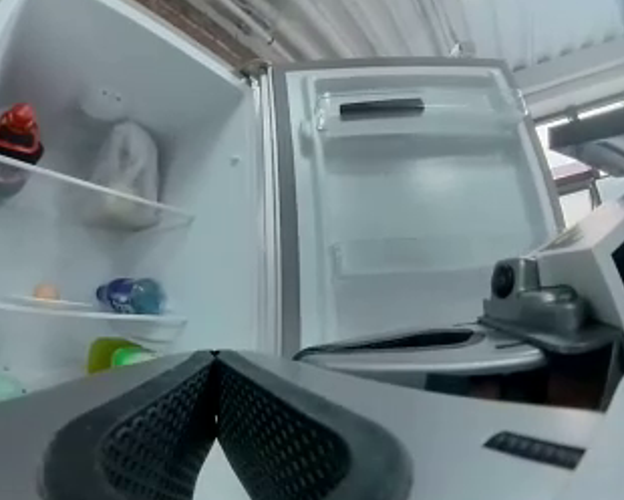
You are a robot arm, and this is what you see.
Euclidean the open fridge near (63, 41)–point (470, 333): 59.3 cm
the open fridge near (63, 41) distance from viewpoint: 29.2 cm
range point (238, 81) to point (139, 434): 58.6 cm
